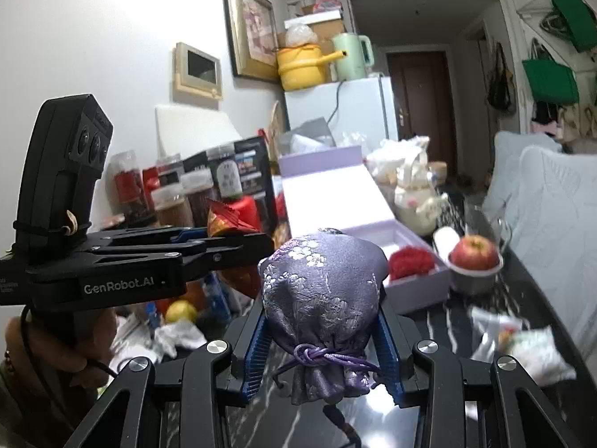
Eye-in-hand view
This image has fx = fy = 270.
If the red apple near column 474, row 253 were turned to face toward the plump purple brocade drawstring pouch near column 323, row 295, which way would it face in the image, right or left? Left.
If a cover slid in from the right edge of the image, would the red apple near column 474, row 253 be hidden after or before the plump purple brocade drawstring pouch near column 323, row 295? Before.
